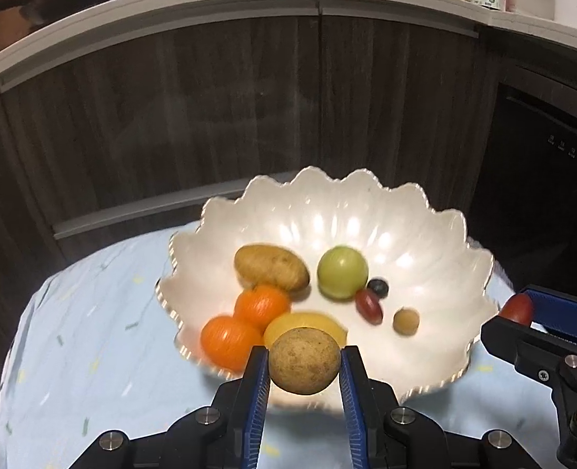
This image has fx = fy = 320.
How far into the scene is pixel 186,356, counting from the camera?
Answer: 18.4 cm
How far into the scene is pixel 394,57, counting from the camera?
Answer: 52.6 cm
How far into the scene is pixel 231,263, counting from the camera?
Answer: 32.1 cm
